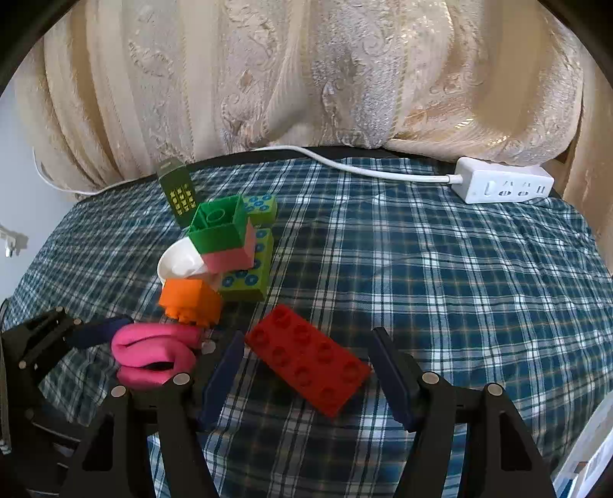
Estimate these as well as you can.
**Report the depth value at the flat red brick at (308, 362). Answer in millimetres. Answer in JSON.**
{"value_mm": 104}

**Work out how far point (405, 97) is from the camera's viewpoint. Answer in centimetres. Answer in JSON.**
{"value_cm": 20.5}

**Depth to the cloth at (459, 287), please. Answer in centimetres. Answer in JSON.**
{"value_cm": 14.1}

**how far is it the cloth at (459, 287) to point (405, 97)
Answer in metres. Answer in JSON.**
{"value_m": 0.205}

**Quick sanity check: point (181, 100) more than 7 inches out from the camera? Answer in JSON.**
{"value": true}

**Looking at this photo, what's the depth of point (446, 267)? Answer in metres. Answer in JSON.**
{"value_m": 0.155}

